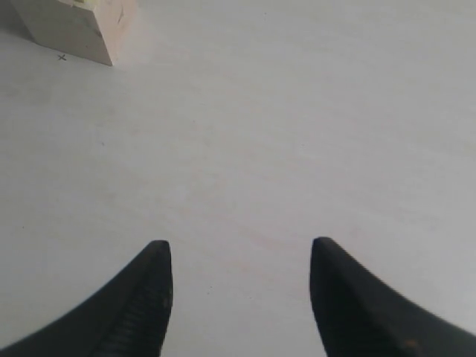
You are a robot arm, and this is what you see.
For this image, determine the depth of the large pale cube at pixel (86, 29). (in centimeters) Round it. Spell it out.

Thirty-three centimetres.

Before approaching the large pale cube at pixel (86, 29), how far must I move horizontally and vertically to be lined up? (in centimeters) Round it. Spell it out.

Thirteen centimetres left, seven centimetres up.

